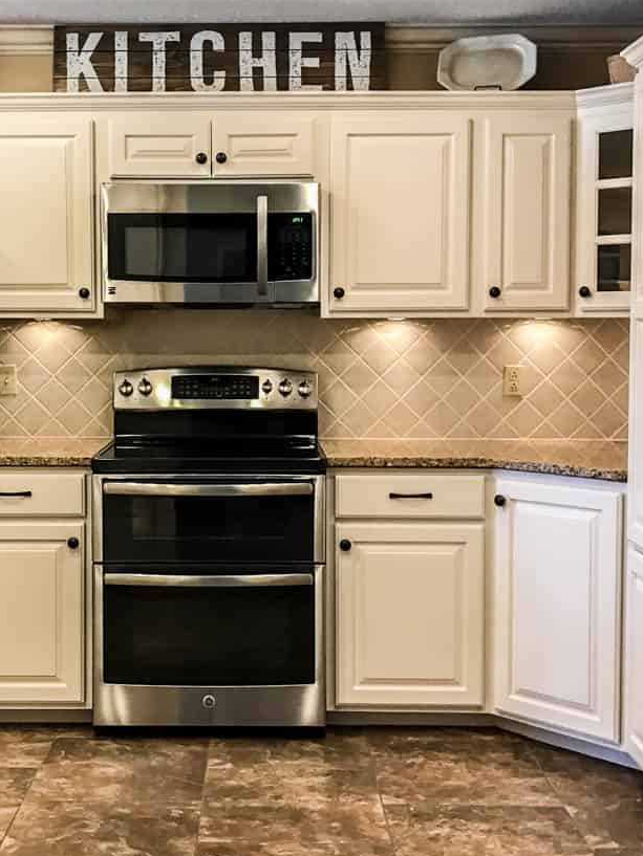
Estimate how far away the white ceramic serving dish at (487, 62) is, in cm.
451.6
